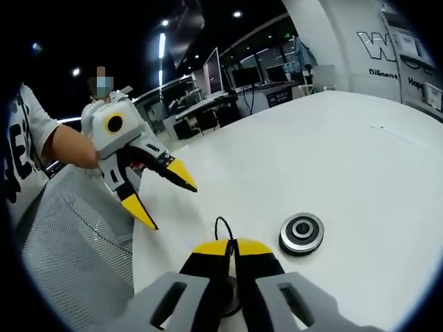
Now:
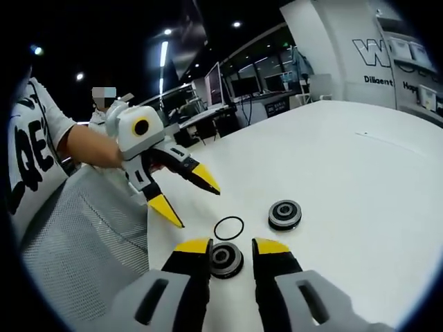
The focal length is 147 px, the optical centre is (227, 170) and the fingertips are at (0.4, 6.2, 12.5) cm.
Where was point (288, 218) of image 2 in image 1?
[308, 239]
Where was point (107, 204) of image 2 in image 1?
[92, 207]
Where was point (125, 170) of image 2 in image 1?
[101, 170]
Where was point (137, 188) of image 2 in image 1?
[111, 188]
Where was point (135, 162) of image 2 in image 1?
[110, 161]
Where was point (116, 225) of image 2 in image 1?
[102, 231]
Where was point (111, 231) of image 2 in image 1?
[98, 237]
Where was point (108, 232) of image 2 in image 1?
[95, 238]
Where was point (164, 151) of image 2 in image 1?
[140, 148]
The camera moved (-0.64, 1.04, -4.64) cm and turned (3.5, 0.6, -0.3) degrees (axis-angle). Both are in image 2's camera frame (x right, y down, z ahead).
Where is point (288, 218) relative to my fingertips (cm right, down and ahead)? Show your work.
Match in image 1: (308, 239)
Lens distortion: too large to triangulate
Depth by eye ≈ 15.8 cm
Right of the camera ≈ 7.3 cm
Down from the camera ≈ 5.8 cm
From the fingertips = (right, down, depth) − fingertips = (7.3, 5.8, 15.8) − (0.4, 6.2, 12.5) = (6.9, -0.4, 3.3) cm
Is that point where the fingertips would close? no
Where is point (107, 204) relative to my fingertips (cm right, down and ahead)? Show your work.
Match in image 1: (92, 207)
Lens distortion: too large to triangulate
Depth by eye ≈ 21.5 cm
Right of the camera ≈ -23.9 cm
Down from the camera ≈ 6.8 cm
From the fingertips = (right, down, depth) − fingertips = (-23.9, 6.8, 21.5) − (0.4, 6.2, 12.5) = (-24.3, 0.6, 9.0) cm
Is that point where the fingertips would close? no
